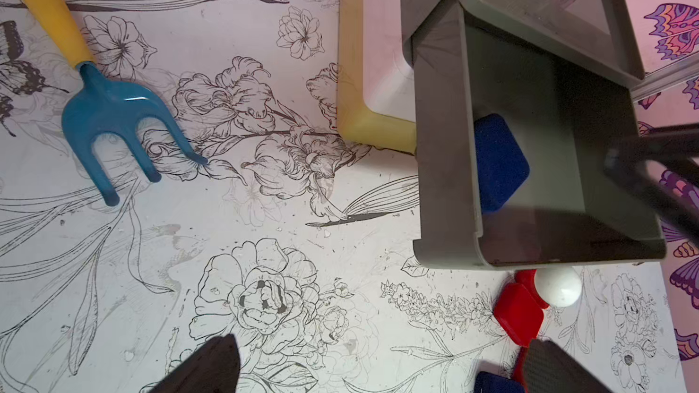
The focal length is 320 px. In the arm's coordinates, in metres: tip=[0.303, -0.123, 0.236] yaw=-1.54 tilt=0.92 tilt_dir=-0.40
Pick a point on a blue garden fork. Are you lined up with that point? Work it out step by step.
Blue garden fork: at (111, 106)
Going straight down, the gripper lands at: (261, 316)
Gap right in the image ≈ -0.138 m
Gap up in the image ≈ 0.155 m
Image right, in the arm's axes = (cos(yaw), sin(yaw)) = (cos(-1.54), sin(-1.54)) = (0.031, -1.000)
Image up, in the arm's axes = (-sin(yaw), cos(yaw)) = (1.000, 0.031)
Move = gap right × image right + gap up × image up = -0.138 × (0.031, -1.000) + 0.155 × (1.000, 0.031) = (0.151, 0.143) m
Target = tip + move = (0.303, -0.123) + (0.151, 0.143) = (0.454, 0.020) m
Distance to move = √(0.151² + 0.143²) = 0.208 m
Lined up (within 0.02 m)? 0.208 ≥ 0.02, so no
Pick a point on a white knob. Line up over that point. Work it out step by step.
White knob: at (558, 281)
Going straight down, the gripper lands at: (261, 316)
Gap right in the image ≈ 0.160 m
Gap up in the image ≈ 0.024 m
Image right, in the arm's axes = (cos(yaw), sin(yaw)) = (cos(-1.54), sin(-1.54)) = (0.031, -1.000)
Image up, in the arm's axes = (-sin(yaw), cos(yaw)) = (1.000, 0.031)
Move = gap right × image right + gap up × image up = 0.160 × (0.031, -1.000) + 0.024 × (1.000, 0.031) = (0.029, -0.159) m
Target = tip + move = (0.303, -0.123) + (0.029, -0.159) = (0.332, -0.282) m
Distance to move = √(0.029² + (-0.159)²) = 0.162 m
Lined up before the move (within 0.02 m)? 0.162 ≥ 0.02, so no
